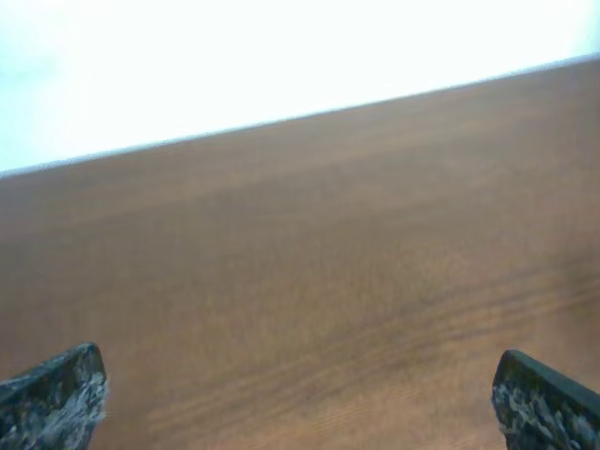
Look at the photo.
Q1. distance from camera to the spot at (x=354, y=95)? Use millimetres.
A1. Approximately 622mm.

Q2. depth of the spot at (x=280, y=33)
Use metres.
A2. About 0.534m from the camera.

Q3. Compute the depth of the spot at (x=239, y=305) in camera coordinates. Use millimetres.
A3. I'd estimate 352mm.

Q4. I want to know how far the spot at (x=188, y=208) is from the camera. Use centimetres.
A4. Its depth is about 46.1cm.

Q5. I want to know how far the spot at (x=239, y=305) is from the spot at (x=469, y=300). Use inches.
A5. Around 7.7in.

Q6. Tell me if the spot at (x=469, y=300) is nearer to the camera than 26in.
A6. yes

